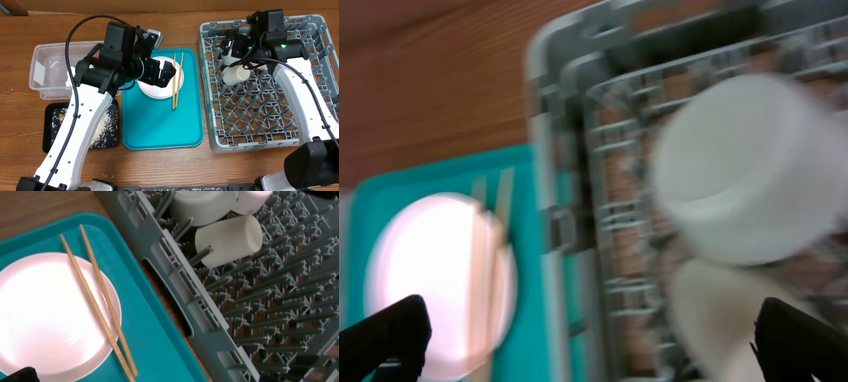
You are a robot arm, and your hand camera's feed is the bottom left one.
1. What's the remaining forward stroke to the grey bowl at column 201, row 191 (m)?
0.309
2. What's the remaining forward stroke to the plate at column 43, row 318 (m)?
0.212
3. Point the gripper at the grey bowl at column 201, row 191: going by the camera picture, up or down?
up
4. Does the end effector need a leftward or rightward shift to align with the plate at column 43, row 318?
left
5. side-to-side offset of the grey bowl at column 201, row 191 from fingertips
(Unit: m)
0.078 to the right
